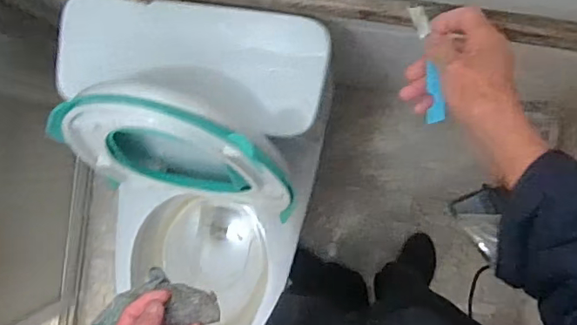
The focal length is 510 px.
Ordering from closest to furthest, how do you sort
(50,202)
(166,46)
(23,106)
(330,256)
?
(166,46)
(23,106)
(50,202)
(330,256)

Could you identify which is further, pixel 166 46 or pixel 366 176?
pixel 366 176

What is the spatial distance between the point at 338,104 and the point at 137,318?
37.35 inches

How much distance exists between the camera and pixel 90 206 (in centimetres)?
134.8

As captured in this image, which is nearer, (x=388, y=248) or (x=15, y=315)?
(x=15, y=315)

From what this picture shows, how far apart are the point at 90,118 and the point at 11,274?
0.64 m

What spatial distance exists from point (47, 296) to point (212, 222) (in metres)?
0.47

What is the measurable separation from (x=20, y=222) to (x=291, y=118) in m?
0.76

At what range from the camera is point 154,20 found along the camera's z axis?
0.75 m

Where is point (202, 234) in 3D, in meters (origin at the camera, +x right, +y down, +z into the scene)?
(-0.195, 0.164, 1.142)

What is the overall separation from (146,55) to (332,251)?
2.551 ft

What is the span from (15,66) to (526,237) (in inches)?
39.72

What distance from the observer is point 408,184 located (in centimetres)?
132.5

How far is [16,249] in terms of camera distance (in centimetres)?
111.8

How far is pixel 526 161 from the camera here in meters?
0.41

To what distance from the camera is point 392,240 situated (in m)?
1.32

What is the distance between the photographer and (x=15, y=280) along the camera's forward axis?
1102mm

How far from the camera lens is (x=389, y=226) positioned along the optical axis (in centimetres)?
132.8

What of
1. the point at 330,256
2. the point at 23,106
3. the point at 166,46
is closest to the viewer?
the point at 166,46

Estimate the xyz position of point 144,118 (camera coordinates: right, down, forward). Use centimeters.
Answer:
(-18.1, -5.4, 63.6)

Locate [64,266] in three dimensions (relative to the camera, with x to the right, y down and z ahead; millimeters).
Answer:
(-578, 267, 1279)

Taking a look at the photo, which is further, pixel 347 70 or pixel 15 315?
pixel 347 70

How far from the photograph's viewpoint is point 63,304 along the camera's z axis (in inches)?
50.82
